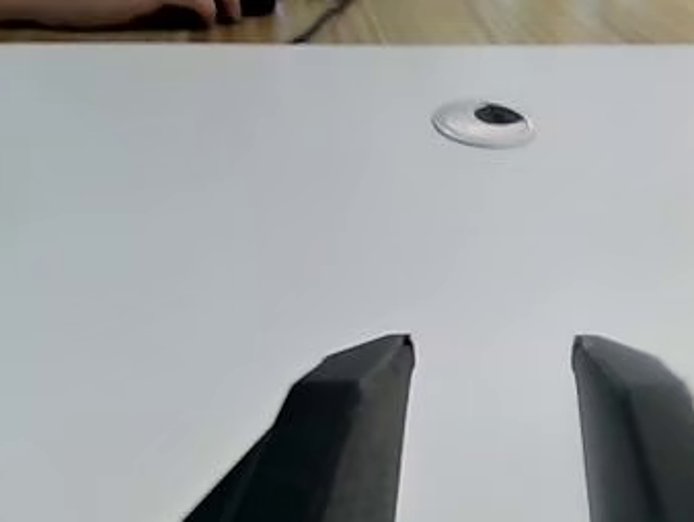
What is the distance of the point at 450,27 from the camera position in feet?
1.58

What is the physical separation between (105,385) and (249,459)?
15.0 centimetres

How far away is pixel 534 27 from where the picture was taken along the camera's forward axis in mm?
487

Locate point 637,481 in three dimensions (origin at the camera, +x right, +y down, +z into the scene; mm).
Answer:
(29, 23, 58)

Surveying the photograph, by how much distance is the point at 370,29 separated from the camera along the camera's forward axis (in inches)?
18.61

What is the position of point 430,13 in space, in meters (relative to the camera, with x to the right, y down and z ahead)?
(0.068, -0.199, 0.508)

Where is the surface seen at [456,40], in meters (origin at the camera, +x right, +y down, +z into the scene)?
(0.081, -0.163, 0.460)

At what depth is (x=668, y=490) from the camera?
56 mm

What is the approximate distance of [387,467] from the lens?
0.08 metres

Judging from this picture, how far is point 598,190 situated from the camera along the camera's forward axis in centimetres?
28.6

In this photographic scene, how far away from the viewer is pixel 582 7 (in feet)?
1.75

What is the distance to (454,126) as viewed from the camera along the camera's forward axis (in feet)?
1.09

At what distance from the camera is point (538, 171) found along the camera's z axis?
0.30m
